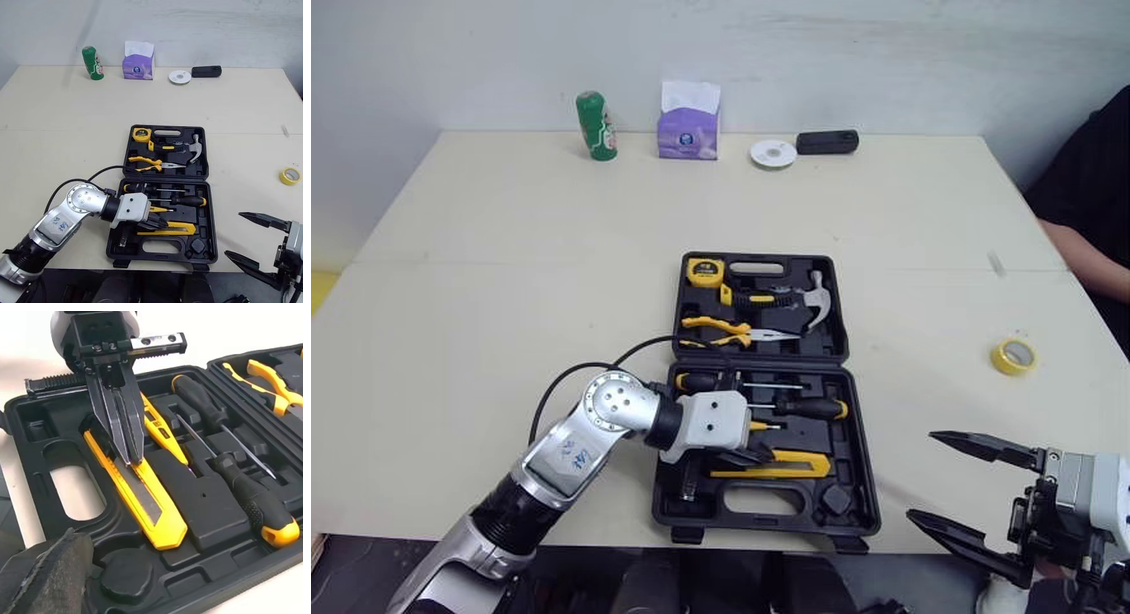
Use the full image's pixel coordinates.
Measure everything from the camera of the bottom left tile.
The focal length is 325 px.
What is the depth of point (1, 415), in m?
0.24
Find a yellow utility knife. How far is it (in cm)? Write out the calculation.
Pixel: (148, 500)
Edges: (120, 495), (155, 474)
Size in the image = √((155 − 120)² + (495 − 474)²) = 41 px
Physical size ≈ 2.8 cm
Depth = focal length × physical size / size in the image = 325 × 2.8 / 41 = 22.2 cm
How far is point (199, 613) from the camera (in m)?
0.18
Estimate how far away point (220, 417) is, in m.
0.28
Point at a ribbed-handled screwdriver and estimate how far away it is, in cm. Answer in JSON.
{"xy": [251, 500], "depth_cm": 21.7}
